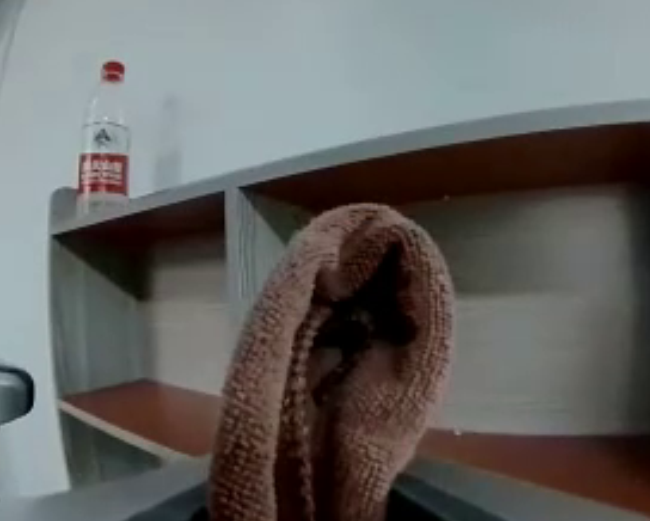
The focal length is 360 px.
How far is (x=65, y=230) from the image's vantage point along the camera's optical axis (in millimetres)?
365

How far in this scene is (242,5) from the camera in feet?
1.425

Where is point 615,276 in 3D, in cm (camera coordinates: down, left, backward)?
(1.1, -23.0, -24.4)

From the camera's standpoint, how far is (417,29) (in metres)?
0.326

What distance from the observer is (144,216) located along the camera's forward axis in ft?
1.057

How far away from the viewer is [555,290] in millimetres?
265

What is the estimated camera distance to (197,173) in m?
0.450

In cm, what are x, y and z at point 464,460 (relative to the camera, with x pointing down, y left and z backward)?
(14.8, -10.6, -24.0)

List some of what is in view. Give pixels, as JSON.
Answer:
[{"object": "cloth", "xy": [326, 376]}]

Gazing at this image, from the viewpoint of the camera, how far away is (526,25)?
278mm

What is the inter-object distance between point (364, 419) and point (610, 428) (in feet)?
0.973

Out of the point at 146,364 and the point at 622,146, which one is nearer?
the point at 622,146

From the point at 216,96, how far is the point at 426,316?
463mm

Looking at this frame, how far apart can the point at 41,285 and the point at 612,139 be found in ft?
3.108

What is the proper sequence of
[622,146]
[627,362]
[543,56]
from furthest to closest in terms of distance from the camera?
[543,56] → [627,362] → [622,146]

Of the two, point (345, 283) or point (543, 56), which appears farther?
point (543, 56)

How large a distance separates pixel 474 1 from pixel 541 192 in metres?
0.202

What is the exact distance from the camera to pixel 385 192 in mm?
278
